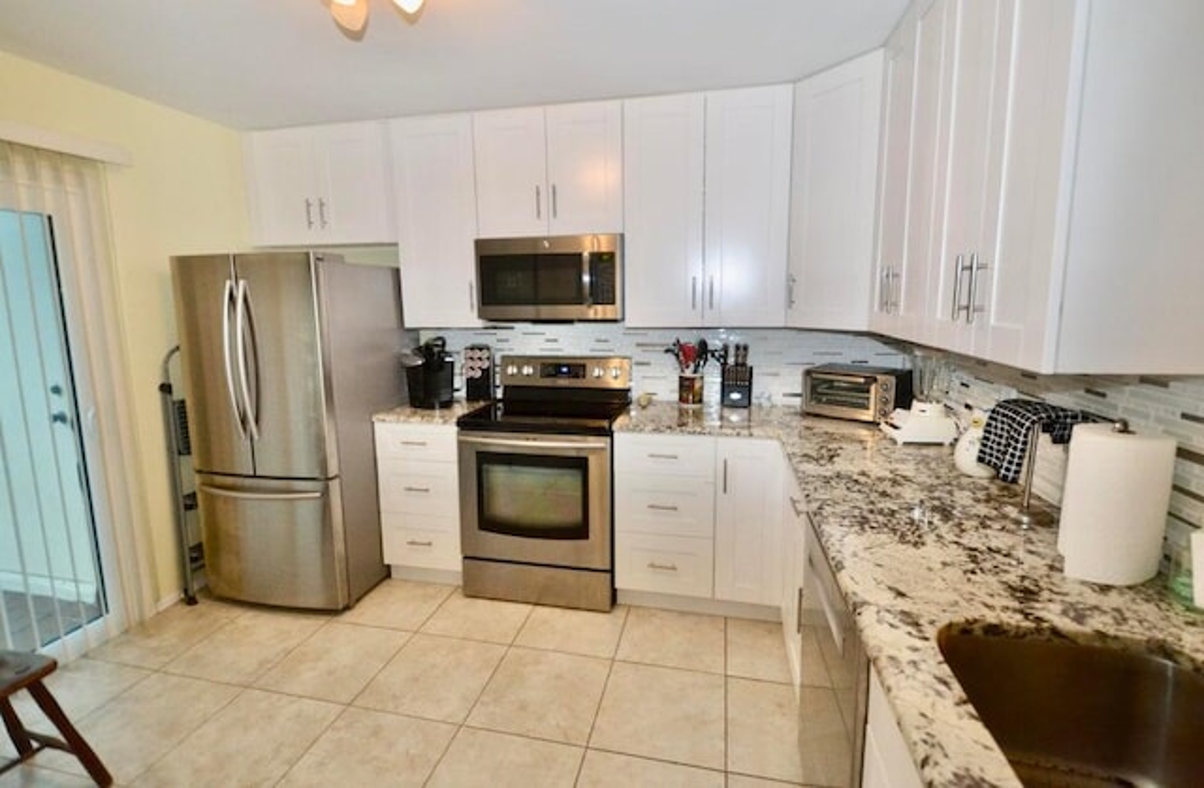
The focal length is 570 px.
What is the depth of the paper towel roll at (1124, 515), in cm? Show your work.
Edge pixels: (1118, 425), (1097, 583)
Physical size: about 30.4 cm
Size in the image = sqrt((1118 - 1097)^2 + (583 - 425)^2) = 159 px
Distance = focal length * physical size / size in the image = 570 * 30.4 / 159 = 109.0 cm
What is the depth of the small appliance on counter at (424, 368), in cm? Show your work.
Edge pixels: (429, 338), (429, 409)
Physical size: about 37.8 cm
Size in the image = 409 - 338 = 71 px
Distance = focal length * physical size / size in the image = 570 * 37.8 / 71 = 303.5 cm
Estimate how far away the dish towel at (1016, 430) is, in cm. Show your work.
Edge pixels: (997, 478), (1084, 410)
Physical size: about 29.6 cm
Size in the image = sqrt((1084 - 997)^2 + (478 - 410)^2) = 110 px
Distance = focal length * physical size / size in the image = 570 * 29.6 / 110 = 153.4 cm
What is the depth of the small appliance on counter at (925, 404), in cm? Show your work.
Edge pixels: (919, 362), (919, 445)
Physical size: about 30.9 cm
Size in the image = 445 - 362 = 83 px
Distance = focal length * physical size / size in the image = 570 * 30.9 / 83 = 212.2 cm
